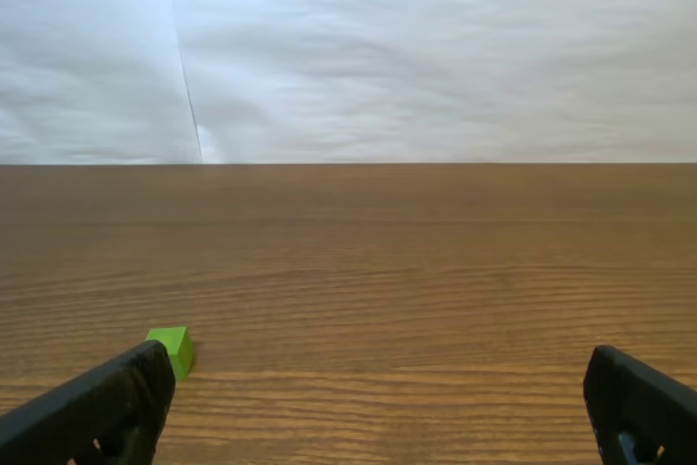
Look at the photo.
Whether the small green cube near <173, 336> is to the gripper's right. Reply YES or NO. NO
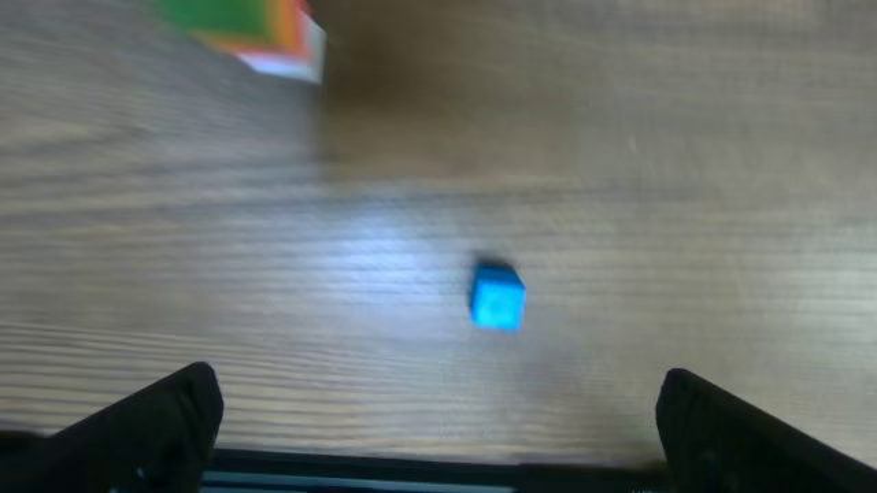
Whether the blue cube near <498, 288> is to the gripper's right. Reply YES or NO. YES
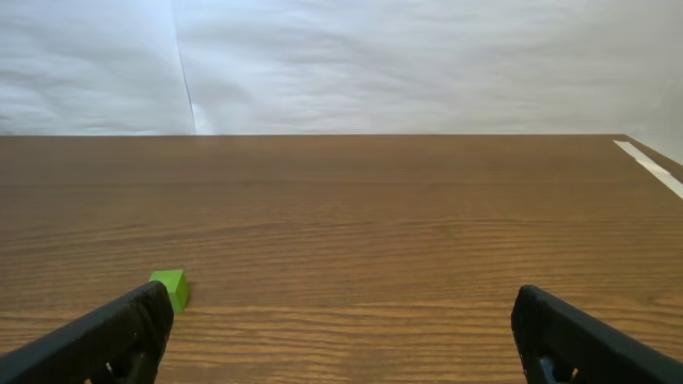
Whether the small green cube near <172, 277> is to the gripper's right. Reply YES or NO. NO
